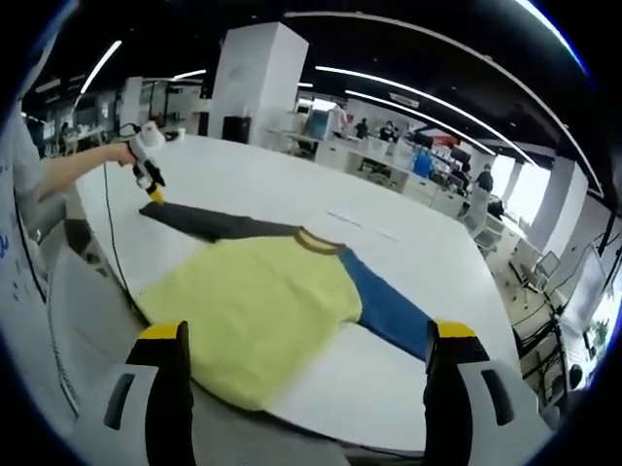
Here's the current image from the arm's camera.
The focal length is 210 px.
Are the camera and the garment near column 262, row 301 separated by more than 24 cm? yep
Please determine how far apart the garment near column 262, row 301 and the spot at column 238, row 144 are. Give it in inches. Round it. approx. 54 in
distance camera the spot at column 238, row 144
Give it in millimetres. approx. 1370 mm
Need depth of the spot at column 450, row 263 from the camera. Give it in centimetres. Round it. approx. 57 cm
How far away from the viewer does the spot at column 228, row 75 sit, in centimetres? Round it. approx. 232 cm
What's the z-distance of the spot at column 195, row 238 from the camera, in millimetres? approx. 424 mm
